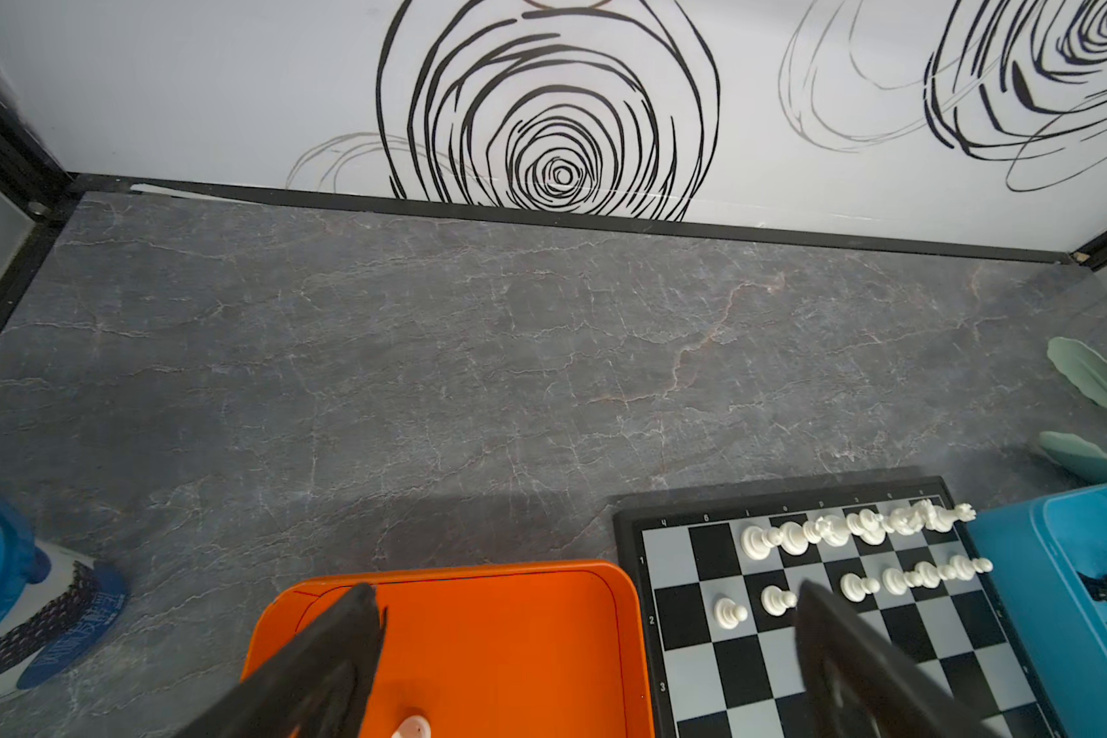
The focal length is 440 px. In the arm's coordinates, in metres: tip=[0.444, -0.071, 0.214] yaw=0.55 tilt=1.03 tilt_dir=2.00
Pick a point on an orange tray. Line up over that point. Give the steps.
Orange tray: pixel (512, 654)
Going straight down, the gripper lands at: (520, 631)
Offset right in the picture ~ -0.005 m
Offset up in the picture ~ -0.011 m
Picture right, in the arm's axes = (cos(yaw), sin(yaw)) = (cos(0.55), sin(0.55)) = (0.853, 0.523)
Picture up, in the arm's axes = (-sin(yaw), cos(yaw)) = (-0.523, 0.853)
Move = offset right * picture right + offset up * picture up = -0.005 * (0.853, 0.523) + (-0.011) * (-0.523, 0.853) = (0.001, -0.012) m
Target = tip + move = (0.444, -0.071) + (0.001, -0.012) = (0.445, -0.083) m
Length of the move = sqrt(0.001**2 + (-0.012)**2) = 0.012 m
Lined up before moving (within 0.02 m)? 0.012 < 0.02, so yes
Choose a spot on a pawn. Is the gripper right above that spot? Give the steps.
Pawn: pixel (778, 600)
Going straight down, the gripper lands at: (520, 631)
Offset right in the picture ~ 0.159 m
Offset up in the picture ~ 0.014 m
Picture right, in the arm's axes = (cos(yaw), sin(yaw)) = (cos(0.55), sin(0.55)) = (0.853, 0.523)
Picture up, in the arm's axes = (-sin(yaw), cos(yaw)) = (-0.523, 0.853)
Move = offset right * picture right + offset up * picture up = 0.159 * (0.853, 0.523) + 0.014 * (-0.523, 0.853) = (0.128, 0.095) m
Target = tip + move = (0.444, -0.071) + (0.128, 0.095) = (0.572, 0.024) m
Length of the move = sqrt(0.128**2 + 0.095**2) = 0.159 m
Lined up (within 0.02 m)? 0.159 >= 0.02, so no
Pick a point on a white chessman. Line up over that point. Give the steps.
White chessman: pixel (731, 614)
Going straight down, the gripper lands at: (520, 631)
Offset right in the picture ~ 0.125 m
Offset up in the picture ~ 0.008 m
Picture right, in the arm's axes = (cos(yaw), sin(yaw)) = (cos(0.55), sin(0.55)) = (0.853, 0.523)
Picture up, in the arm's axes = (-sin(yaw), cos(yaw)) = (-0.523, 0.853)
Move = offset right * picture right + offset up * picture up = 0.125 * (0.853, 0.523) + 0.008 * (-0.523, 0.853) = (0.102, 0.072) m
Target = tip + move = (0.444, -0.071) + (0.102, 0.072) = (0.546, 0.001) m
Length of the move = sqrt(0.102**2 + 0.072**2) = 0.125 m
Lined up before moving (within 0.02 m)? 0.125 >= 0.02, so no
